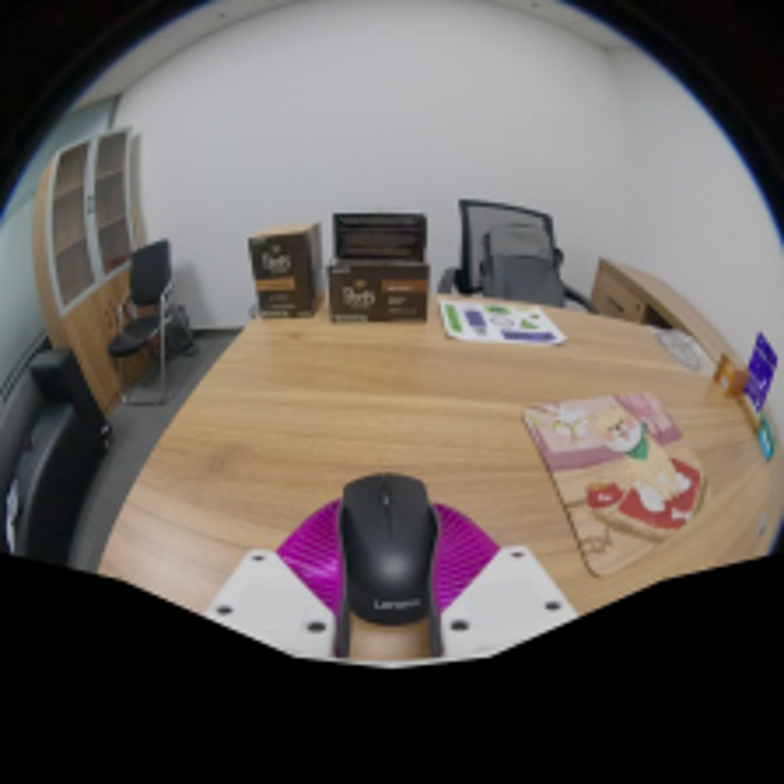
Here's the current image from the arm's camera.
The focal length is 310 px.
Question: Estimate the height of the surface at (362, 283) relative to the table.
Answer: Its height is 6.4 centimeters.

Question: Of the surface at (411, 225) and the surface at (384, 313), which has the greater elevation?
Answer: The surface at (411, 225) is higher.

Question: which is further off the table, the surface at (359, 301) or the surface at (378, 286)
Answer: The surface at (378, 286) is higher.

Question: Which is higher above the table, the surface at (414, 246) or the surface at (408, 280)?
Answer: The surface at (414, 246) is higher.

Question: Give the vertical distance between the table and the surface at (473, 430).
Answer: Its height is 0.0 centimeters.

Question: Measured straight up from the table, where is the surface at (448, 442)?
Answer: Its height is 0.0 centimeters.

